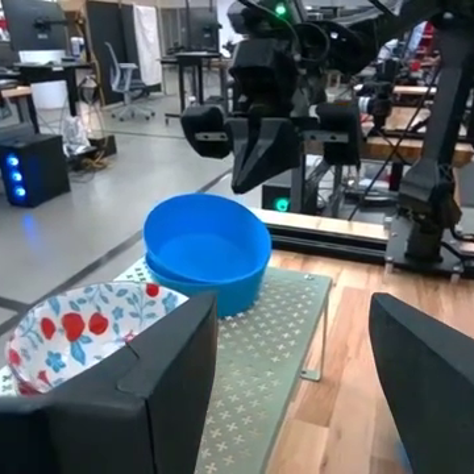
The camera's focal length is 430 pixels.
Question: Would the blue bowl @ x=204, y=235 remain out ahead of the end effector after it moves 20 cm forward?
A: Yes B: No
Answer: A

Question: Is the floral bowl @ x=79, y=327 less than 42 cm from where the fingers end?
A: Yes B: No
Answer: A

Question: Left or right of the gripper: the blue bowl @ x=204, y=235?
A: left B: right
Answer: A

